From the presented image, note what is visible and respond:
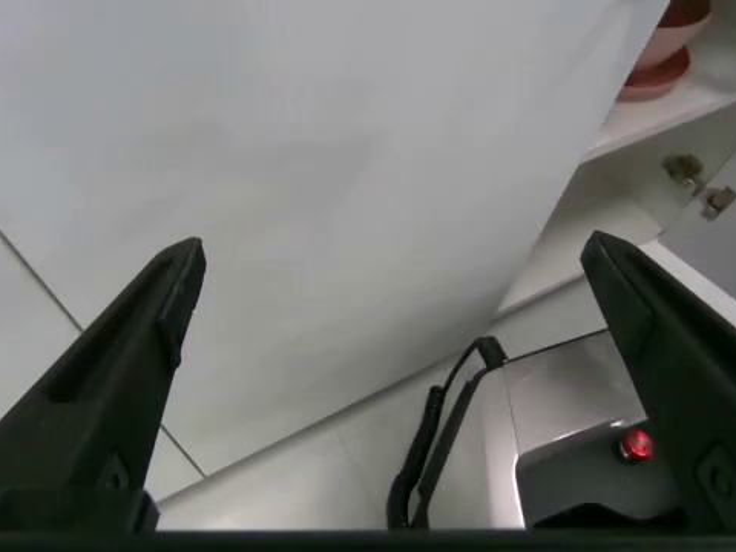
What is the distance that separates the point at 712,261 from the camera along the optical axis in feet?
2.418

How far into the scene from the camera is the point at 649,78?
0.472 m

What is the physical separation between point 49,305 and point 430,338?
352 millimetres

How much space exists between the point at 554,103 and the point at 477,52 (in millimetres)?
83

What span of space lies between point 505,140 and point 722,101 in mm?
384

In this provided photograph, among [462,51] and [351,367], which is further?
[351,367]

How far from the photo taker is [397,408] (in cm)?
69.4

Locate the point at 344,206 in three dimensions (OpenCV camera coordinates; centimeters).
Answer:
(-1.2, -3.4, 24.8)

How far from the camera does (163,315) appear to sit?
3.90 inches

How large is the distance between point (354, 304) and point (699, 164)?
1.988 ft

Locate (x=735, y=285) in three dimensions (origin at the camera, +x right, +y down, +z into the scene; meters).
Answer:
(0.532, 0.015, 0.725)

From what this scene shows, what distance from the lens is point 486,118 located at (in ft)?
0.825

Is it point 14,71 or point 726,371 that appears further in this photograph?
point 14,71

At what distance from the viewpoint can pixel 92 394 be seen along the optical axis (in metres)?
0.080

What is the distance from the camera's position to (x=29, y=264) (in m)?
0.180

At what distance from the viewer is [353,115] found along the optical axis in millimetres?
203

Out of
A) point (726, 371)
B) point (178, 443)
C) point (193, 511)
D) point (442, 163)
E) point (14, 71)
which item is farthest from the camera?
point (193, 511)

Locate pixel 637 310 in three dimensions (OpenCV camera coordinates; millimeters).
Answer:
(56, 7, 105)

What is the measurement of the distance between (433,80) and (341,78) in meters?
0.046

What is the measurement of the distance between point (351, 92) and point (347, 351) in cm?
25.1

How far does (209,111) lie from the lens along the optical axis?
0.168m

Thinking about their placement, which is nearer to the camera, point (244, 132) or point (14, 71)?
point (14, 71)

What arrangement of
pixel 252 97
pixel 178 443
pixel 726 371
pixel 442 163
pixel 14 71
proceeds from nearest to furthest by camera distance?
pixel 726 371
pixel 14 71
pixel 252 97
pixel 442 163
pixel 178 443
